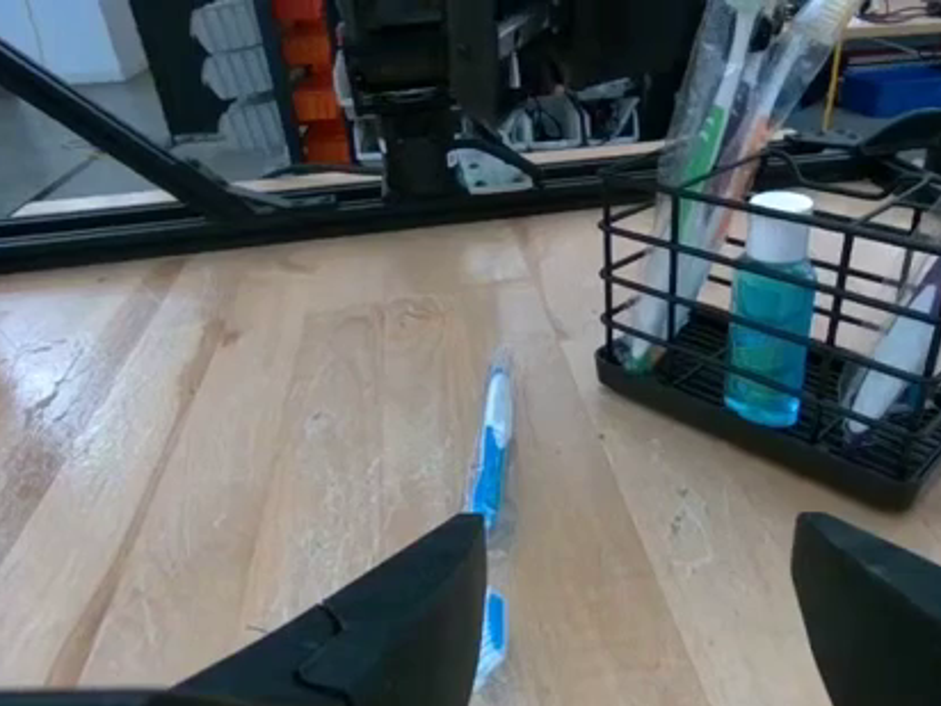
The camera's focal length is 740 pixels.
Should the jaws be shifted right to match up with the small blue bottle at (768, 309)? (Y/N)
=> Y
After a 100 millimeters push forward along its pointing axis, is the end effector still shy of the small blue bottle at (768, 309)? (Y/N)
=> Y
